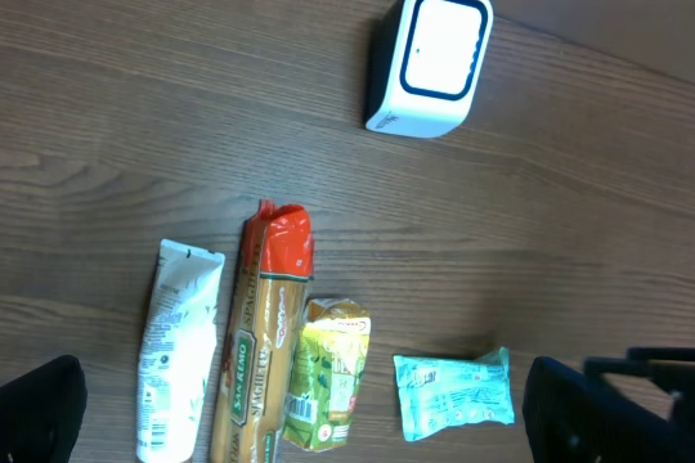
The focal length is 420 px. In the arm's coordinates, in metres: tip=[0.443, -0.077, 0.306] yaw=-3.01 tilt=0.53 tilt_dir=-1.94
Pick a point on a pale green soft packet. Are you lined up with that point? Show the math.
Pale green soft packet: at (454, 391)
Spot straight below the gripper: (209, 274)
Offset right in the picture ≈ 0.256 m
Offset up in the picture ≈ -0.129 m
Picture right, in the arm's axes = (cos(yaw), sin(yaw)) = (cos(-3.01), sin(-3.01)) = (-0.991, -0.131)
Picture up, in the arm's axes = (-sin(yaw), cos(yaw)) = (0.131, -0.991)
Move = offset right × picture right + offset up × picture up = 0.256 × (-0.991, -0.131) + (-0.129) × (0.131, -0.991) = (-0.271, 0.094) m
Goal = tip + move = (0.443, -0.077) + (-0.271, 0.094) = (0.172, 0.017) m
Distance to move = √((-0.271)² + 0.094²) = 0.287 m
Lined up (within 0.02 m)? 0.287 ≥ 0.02, so no
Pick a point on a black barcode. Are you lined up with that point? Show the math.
Black barcode: at (300, 405)
Spot straight below the gripper: (209, 274)
Offset right in the picture ≈ 0.082 m
Offset up in the picture ≈ -0.120 m
Picture right, in the arm's axes = (cos(yaw), sin(yaw)) = (cos(-3.01), sin(-3.01)) = (-0.991, -0.131)
Picture up, in the arm's axes = (-sin(yaw), cos(yaw)) = (0.131, -0.991)
Move = offset right × picture right + offset up × picture up = 0.082 × (-0.991, -0.131) + (-0.120) × (0.131, -0.991) = (-0.097, 0.108) m
Goal = tip + move = (0.443, -0.077) + (-0.097, 0.108) = (0.346, 0.031) m
Distance to move = √((-0.097)² + 0.108²) = 0.145 m
Lined up (within 0.02 m)? 0.145 ≥ 0.02, so no
